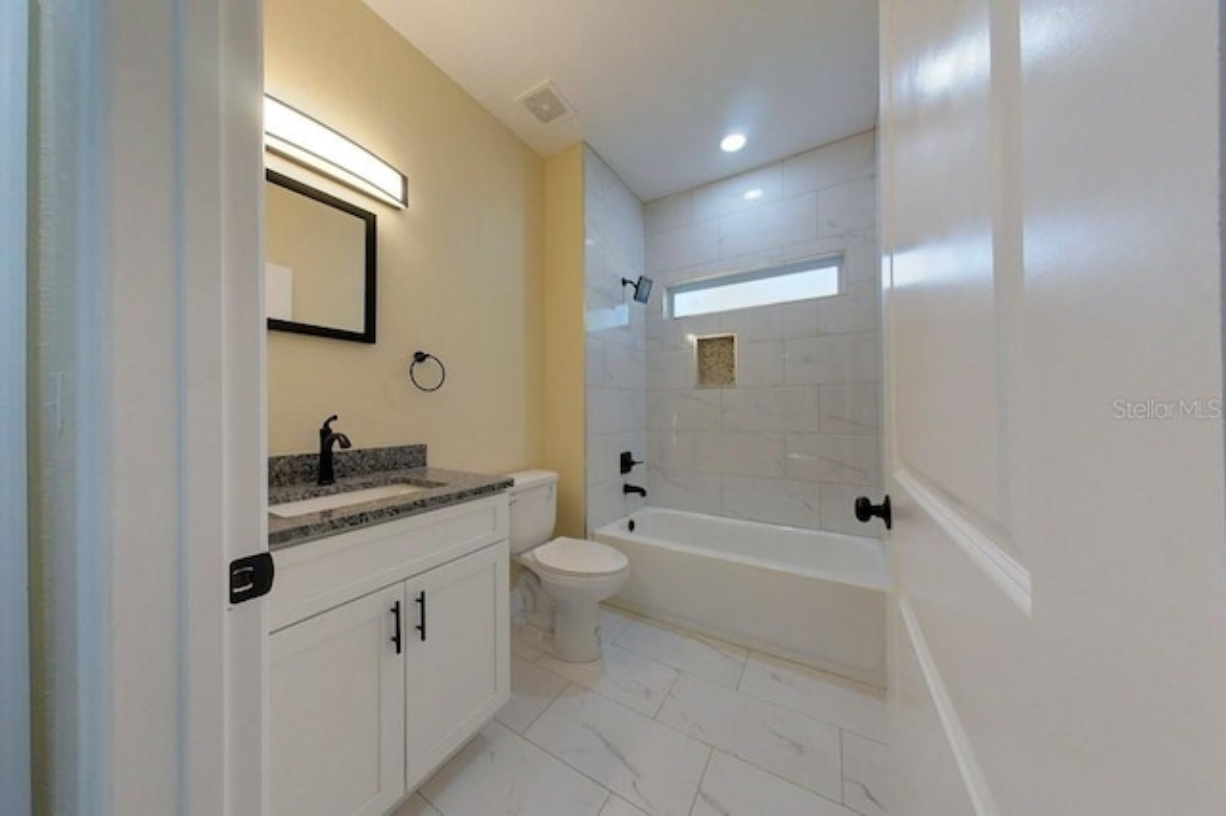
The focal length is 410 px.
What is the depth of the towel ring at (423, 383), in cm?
167.0
